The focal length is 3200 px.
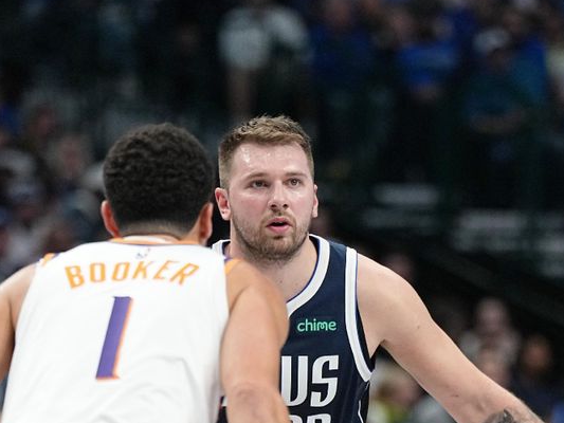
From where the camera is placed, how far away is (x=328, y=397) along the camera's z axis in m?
11.2

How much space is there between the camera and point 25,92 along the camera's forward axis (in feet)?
105

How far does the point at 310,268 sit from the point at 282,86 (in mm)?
20121

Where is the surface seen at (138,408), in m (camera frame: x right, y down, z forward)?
(-0.37, 0.50, 8.15)

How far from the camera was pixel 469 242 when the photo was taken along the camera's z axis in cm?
3102

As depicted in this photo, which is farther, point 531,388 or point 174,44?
point 174,44

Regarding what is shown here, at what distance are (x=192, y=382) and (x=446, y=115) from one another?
72.4ft

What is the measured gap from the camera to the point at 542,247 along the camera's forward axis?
30.7 meters

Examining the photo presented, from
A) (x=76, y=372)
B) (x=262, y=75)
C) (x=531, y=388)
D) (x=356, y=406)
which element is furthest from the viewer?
(x=262, y=75)

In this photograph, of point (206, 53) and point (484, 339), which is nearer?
point (484, 339)

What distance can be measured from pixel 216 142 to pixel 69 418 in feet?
76.3

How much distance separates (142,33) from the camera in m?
33.2

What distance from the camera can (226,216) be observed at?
11392 millimetres

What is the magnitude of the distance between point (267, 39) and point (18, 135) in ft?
10.5

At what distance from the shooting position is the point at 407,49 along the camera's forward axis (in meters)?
32.4

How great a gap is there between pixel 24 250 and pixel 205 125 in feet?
16.0

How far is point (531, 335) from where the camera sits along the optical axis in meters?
29.9

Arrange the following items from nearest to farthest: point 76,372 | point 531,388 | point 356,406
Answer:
point 76,372
point 356,406
point 531,388

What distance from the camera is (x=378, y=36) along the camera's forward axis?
32700mm

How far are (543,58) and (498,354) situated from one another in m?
6.15

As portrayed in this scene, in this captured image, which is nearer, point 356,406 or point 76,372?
point 76,372

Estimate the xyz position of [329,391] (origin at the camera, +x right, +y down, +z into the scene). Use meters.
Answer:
(0.17, 0.63, 11.18)

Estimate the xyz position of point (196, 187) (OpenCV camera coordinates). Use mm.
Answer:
(-239, -66, 8901)
